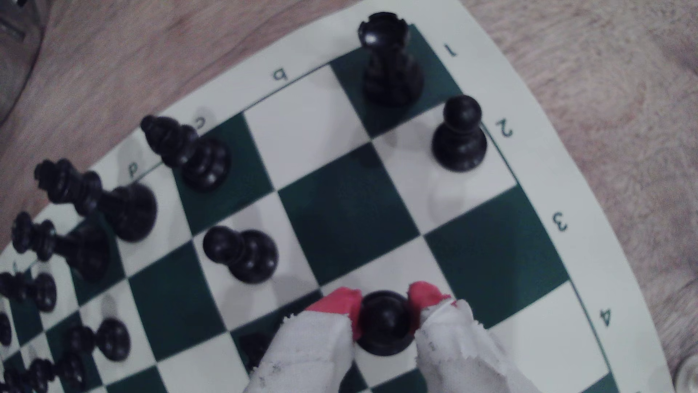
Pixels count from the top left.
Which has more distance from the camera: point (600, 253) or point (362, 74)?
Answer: point (362, 74)
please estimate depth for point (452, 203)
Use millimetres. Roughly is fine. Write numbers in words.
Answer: one hundred forty-four millimetres
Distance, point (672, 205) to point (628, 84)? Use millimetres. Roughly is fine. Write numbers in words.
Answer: fifty-one millimetres
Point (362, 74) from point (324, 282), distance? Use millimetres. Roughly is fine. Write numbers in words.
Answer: seventy-six millimetres
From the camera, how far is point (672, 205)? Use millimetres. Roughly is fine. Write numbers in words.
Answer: one hundred thirty millimetres
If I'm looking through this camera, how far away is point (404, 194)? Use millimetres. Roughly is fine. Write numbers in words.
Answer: one hundred forty-seven millimetres
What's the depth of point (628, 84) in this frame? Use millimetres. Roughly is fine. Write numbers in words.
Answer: one hundred forty-three millimetres
